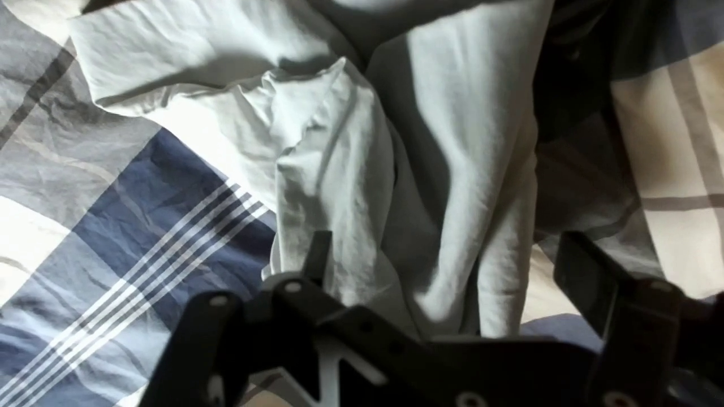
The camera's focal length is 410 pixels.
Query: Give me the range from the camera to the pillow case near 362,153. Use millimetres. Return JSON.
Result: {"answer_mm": 186}
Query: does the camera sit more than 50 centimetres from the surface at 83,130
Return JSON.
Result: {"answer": false}
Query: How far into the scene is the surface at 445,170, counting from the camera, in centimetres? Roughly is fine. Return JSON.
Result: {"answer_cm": 18}
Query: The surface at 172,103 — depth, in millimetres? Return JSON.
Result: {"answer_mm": 254}
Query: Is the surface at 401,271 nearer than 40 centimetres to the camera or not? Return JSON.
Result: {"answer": true}
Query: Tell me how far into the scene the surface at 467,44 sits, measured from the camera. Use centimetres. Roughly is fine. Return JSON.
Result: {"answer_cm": 16}
